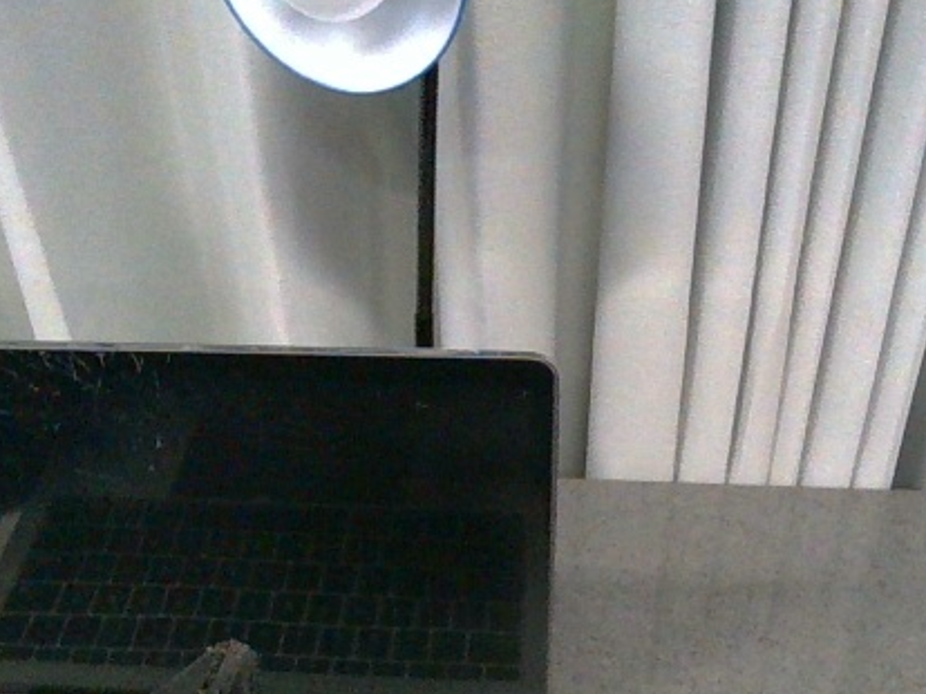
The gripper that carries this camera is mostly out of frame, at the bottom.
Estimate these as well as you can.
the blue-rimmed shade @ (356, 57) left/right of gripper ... Left.
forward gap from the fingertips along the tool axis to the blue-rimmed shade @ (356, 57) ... 36.1cm.
